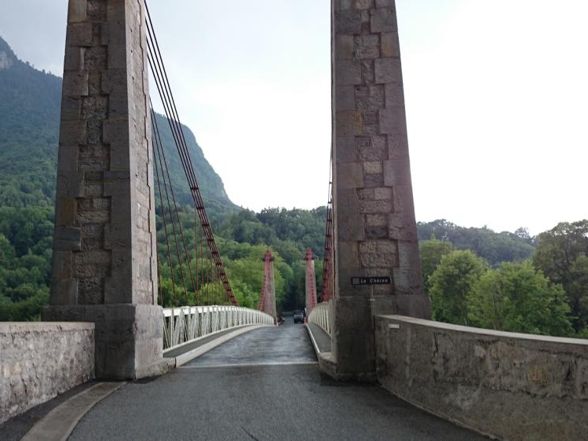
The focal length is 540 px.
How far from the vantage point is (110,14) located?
7.05 m

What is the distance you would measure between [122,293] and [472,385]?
4302 mm

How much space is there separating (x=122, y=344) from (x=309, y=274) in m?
49.7

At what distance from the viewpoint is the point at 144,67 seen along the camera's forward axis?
7896 mm

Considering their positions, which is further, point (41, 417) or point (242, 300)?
point (242, 300)

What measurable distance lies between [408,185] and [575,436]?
427 cm

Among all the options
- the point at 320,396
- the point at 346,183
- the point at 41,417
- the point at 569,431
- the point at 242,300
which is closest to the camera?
the point at 569,431

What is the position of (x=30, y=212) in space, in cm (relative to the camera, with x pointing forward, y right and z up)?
(5712, -2841, 89)

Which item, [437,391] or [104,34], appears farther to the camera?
[104,34]

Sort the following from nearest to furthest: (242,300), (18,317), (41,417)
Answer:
(41,417)
(18,317)
(242,300)

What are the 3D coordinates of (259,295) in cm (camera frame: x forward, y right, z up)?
(6829, -441, -955)

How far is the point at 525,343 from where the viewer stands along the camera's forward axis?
3.13 metres

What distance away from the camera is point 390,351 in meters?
5.50

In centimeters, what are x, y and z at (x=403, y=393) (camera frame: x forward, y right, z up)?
(499, 101, -160)

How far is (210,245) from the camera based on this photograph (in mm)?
21299

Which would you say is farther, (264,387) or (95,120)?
(95,120)

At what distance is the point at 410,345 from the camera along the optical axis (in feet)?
15.9

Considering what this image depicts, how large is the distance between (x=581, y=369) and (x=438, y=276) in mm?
44397

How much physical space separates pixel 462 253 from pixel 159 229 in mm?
28079

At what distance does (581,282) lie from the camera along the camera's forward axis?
1569 inches

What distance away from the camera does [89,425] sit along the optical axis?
156 inches

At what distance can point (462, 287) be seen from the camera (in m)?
44.6

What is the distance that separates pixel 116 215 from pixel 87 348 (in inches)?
64.3
